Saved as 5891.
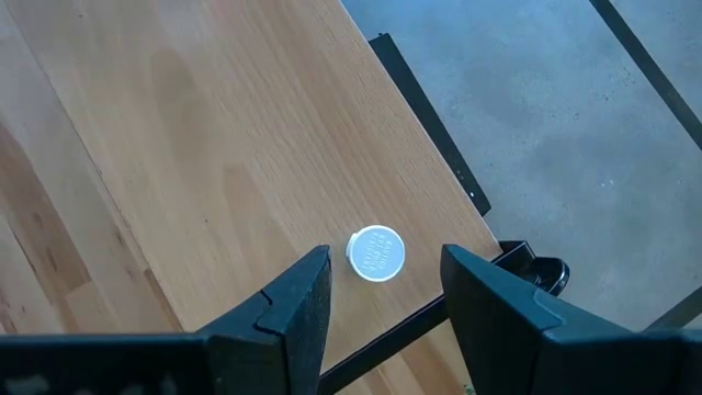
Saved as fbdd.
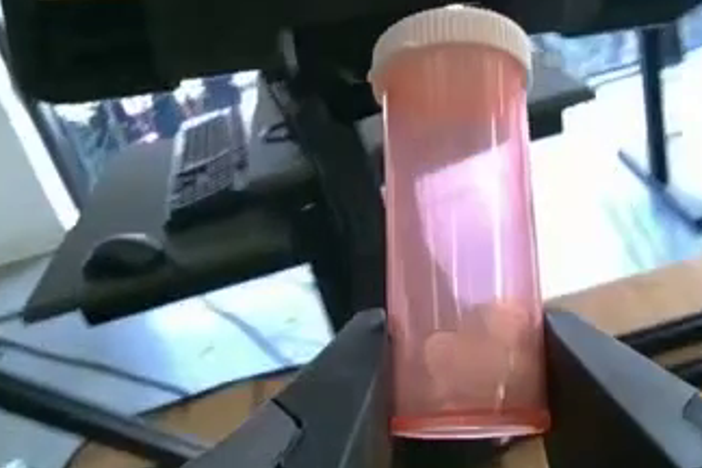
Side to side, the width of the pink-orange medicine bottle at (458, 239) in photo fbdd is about 0.02 m.
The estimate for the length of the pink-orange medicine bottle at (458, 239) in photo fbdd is 0.06 m.
